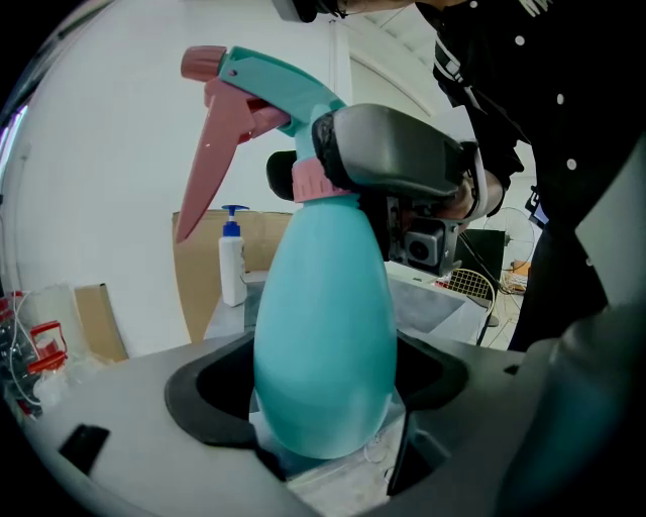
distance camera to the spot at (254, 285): 0.37m.
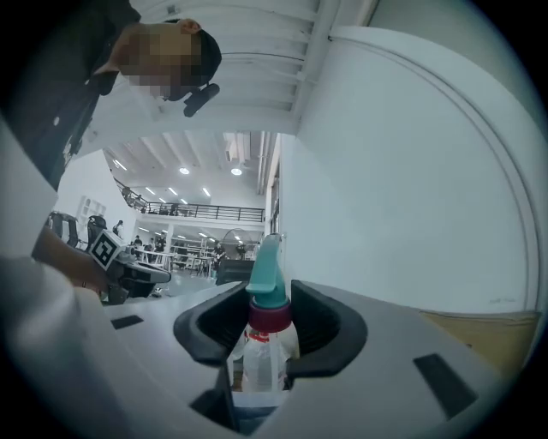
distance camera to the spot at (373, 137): 0.41m.
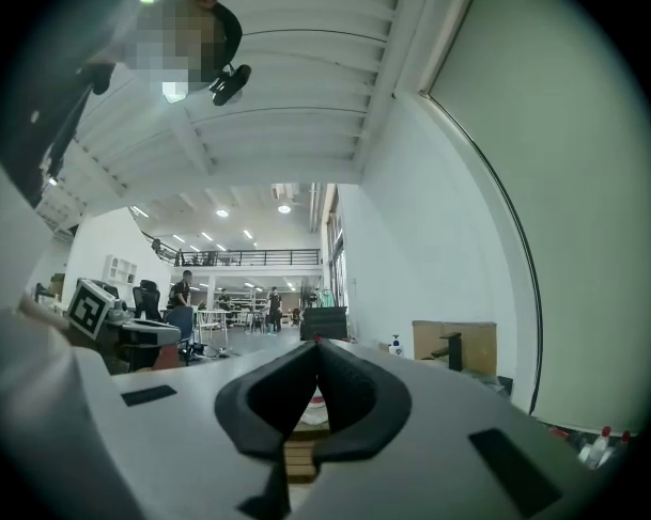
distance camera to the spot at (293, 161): 1.82m.
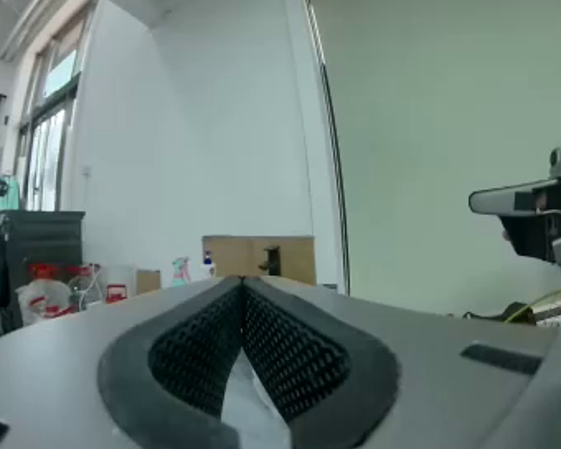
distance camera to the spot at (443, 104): 1.07m.
